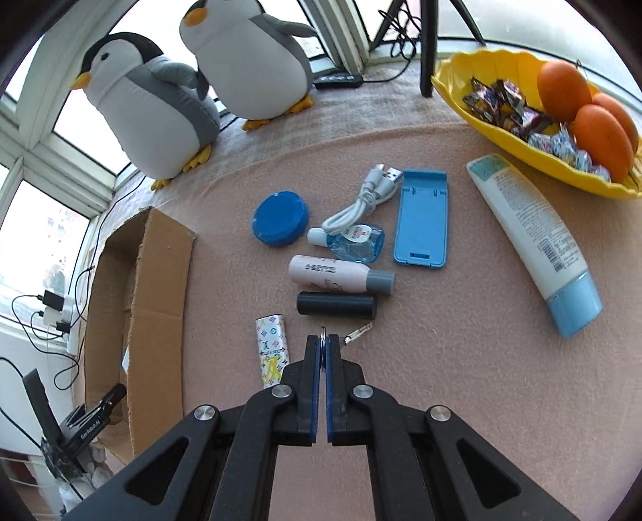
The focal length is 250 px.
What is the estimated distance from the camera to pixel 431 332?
0.141 meters

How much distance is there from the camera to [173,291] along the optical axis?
207mm

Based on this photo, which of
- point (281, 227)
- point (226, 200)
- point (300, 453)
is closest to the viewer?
point (300, 453)

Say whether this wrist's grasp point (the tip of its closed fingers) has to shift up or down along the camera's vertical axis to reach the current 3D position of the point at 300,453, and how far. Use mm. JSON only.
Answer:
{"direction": "down", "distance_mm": 89}

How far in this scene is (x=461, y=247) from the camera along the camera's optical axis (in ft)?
0.488

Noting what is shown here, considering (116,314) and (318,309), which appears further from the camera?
(116,314)

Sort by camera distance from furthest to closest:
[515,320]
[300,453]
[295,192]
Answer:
[295,192]
[300,453]
[515,320]

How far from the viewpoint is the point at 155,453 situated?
1.70 inches

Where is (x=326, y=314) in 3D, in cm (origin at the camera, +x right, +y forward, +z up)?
(0.3, 15.9, -2.4)

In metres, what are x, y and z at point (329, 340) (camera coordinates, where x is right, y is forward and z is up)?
(0.003, 0.114, -0.030)

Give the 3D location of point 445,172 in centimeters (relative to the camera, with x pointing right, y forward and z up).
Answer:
(9.4, 16.0, 8.0)

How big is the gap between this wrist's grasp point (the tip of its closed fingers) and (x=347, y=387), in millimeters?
47

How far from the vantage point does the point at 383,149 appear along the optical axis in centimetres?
19.7

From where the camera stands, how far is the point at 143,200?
0.368m

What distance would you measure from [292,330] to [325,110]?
0.253m

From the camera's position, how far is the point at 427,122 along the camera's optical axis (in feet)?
0.629

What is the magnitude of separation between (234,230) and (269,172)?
0.071 meters

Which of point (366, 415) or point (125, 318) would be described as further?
point (125, 318)

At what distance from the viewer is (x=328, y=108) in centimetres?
24.8

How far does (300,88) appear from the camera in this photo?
0.236 meters

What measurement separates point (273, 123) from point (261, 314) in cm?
24.9

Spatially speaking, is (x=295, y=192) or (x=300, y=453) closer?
(x=300, y=453)

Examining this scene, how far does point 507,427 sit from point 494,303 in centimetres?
8.4

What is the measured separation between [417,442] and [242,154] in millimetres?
327

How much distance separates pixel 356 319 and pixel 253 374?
0.090 metres

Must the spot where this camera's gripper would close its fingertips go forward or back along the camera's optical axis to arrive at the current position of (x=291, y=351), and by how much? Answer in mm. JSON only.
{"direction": "forward", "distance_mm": 42}

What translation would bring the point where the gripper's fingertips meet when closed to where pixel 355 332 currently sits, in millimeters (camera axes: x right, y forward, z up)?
(20, 29, 1)
